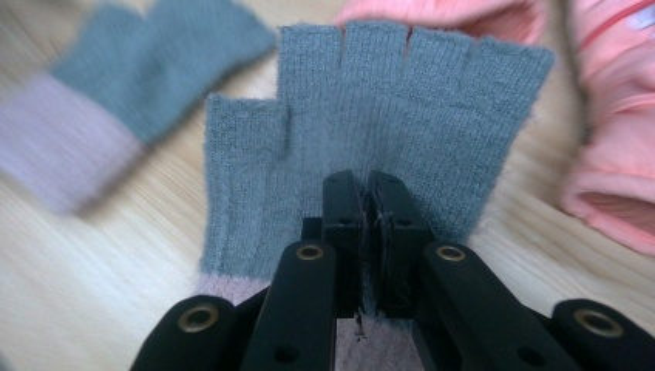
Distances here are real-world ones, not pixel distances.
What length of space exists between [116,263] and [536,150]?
0.716 feet

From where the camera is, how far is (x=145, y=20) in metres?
0.208

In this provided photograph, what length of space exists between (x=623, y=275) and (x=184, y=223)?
20.6cm

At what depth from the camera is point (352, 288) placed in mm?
78

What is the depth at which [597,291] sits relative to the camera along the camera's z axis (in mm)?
148

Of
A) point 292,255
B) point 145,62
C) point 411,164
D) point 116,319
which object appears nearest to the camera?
point 292,255

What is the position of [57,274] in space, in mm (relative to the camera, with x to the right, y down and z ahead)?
(-129, 43, 160)

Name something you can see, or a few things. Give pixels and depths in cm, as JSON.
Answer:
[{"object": "ski glove", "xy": [610, 169], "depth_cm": 12.4}]

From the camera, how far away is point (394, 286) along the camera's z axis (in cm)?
7.6

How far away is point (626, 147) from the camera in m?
0.124

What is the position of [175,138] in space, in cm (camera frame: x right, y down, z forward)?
(-8.3, -2.6, 18.4)

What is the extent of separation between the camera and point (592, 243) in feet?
0.511

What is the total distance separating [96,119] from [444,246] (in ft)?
0.596

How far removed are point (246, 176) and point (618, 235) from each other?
0.166m

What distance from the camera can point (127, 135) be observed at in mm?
170

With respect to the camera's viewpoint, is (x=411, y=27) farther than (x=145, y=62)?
No

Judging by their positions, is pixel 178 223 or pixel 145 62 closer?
pixel 178 223

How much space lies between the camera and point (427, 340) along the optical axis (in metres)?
0.069
